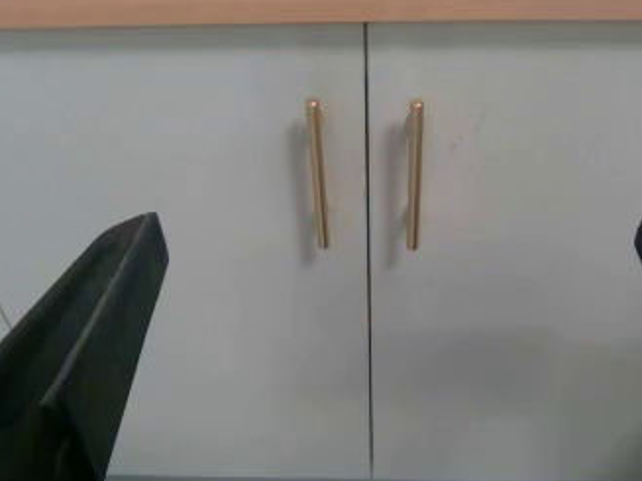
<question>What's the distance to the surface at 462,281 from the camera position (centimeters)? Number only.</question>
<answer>63</answer>
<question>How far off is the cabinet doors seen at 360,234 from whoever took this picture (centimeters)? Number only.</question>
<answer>60</answer>
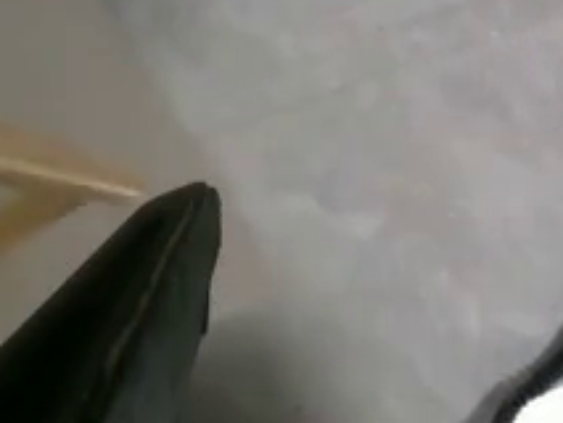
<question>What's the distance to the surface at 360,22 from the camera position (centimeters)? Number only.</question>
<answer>79</answer>
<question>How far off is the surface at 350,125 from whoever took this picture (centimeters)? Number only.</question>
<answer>79</answer>
